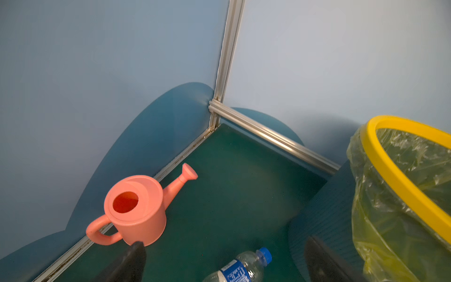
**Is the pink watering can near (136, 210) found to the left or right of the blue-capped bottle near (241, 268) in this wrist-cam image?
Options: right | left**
left

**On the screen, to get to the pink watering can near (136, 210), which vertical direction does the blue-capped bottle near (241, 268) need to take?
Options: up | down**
up

